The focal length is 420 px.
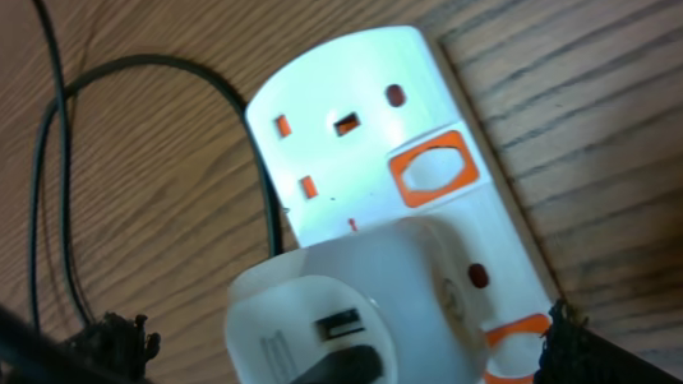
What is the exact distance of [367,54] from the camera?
12.2cm

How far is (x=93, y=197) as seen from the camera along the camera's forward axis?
249 mm

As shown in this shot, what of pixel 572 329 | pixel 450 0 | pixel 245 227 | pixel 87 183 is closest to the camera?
pixel 572 329

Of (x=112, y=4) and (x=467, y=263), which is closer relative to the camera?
(x=467, y=263)

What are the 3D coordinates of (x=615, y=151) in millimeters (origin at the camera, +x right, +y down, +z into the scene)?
(76, -11, 113)

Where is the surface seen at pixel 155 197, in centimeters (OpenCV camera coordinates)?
(-9.8, 0.3, 22.0)

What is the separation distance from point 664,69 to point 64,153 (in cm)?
29.5

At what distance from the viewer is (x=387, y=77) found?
0.394 ft

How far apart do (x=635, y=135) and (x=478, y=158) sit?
0.042 m

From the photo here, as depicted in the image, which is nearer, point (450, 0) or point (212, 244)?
point (450, 0)

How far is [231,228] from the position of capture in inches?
7.63

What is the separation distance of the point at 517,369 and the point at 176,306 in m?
0.175

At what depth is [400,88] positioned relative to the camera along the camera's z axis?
11.9cm

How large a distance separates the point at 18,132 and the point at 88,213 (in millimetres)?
96

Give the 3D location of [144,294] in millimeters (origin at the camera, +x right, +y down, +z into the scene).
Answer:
(-111, 58, 235)

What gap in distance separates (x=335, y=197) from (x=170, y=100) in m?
0.120

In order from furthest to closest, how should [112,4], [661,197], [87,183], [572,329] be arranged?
1. [87,183]
2. [112,4]
3. [661,197]
4. [572,329]

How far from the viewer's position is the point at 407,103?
0.118 m

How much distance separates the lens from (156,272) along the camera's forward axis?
8.93 inches

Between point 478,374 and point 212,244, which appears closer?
point 478,374

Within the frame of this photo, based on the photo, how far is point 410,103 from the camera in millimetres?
118

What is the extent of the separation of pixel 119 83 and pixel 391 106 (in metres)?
0.174

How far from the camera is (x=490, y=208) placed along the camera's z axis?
0.371ft
